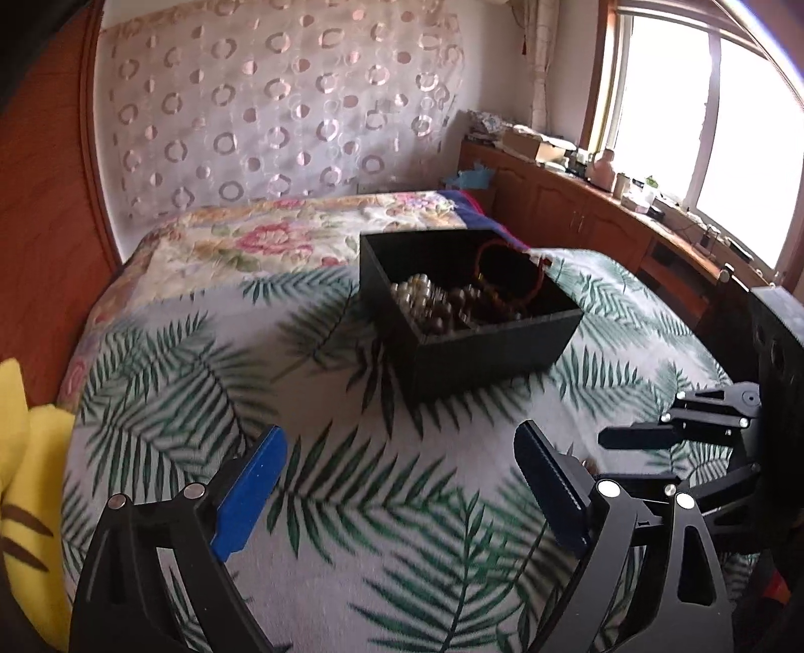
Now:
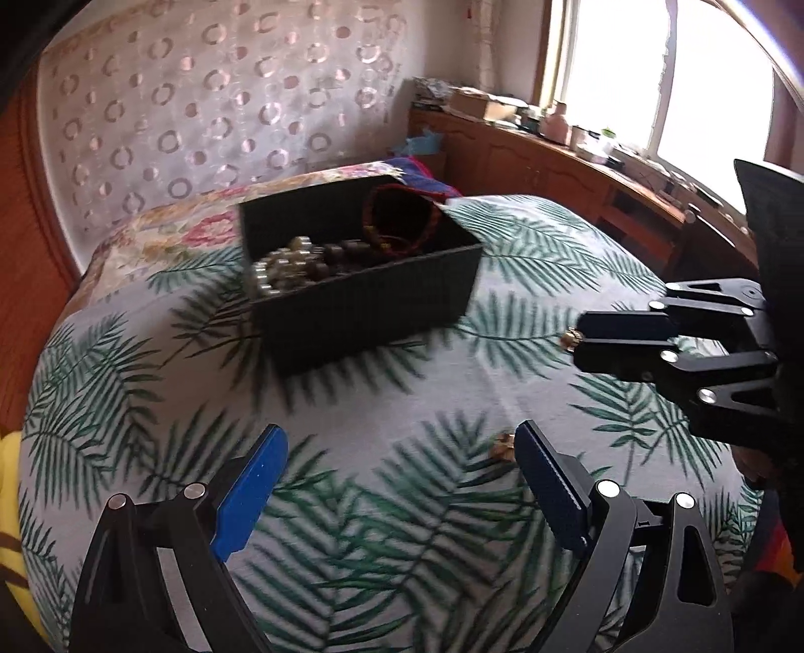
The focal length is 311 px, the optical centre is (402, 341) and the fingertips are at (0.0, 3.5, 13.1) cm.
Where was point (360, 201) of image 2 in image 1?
[471, 252]
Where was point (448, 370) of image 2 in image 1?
[544, 409]
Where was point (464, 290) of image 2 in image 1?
[561, 347]
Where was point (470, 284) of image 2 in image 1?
[566, 342]
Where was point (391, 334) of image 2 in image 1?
[502, 376]
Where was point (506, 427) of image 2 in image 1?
[586, 458]
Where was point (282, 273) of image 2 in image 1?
[415, 311]
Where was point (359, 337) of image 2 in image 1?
[480, 377]
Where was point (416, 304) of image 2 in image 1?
[530, 354]
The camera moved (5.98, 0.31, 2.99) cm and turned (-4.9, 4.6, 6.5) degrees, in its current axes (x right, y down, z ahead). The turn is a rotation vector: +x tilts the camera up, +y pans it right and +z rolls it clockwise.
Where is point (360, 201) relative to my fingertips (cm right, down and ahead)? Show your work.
Same point in image 1: (471, 252)
Lens distortion: too large to triangulate
Depth ≈ 22.8 cm
Right of the camera ≈ -3.3 cm
Down from the camera ≈ -11.2 cm
From the fingertips = (right, down, depth) - fingertips = (-3.3, -11.2, 22.8) - (0.0, 3.5, 13.1) = (-3.3, -14.7, 9.7) cm
Between the fingers? no
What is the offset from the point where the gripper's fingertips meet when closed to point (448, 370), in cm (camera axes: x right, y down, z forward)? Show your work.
Same point in image 1: (544, 409)
Lens distortion: too large to triangulate
Depth ≈ 17.4 cm
Right of the camera = (x - centre x) · depth / focal length = (448 - 402) · 17.4 / 311 = 2.6 cm
Down from the camera = (y - centre y) · depth / focal length = (370 - 341) · 17.4 / 311 = 1.6 cm
From the fingertips = (right, down, depth) - fingertips = (2.6, 1.6, 17.4) - (0.0, 3.5, 13.1) = (2.6, -1.9, 4.3) cm
Between the fingers? no
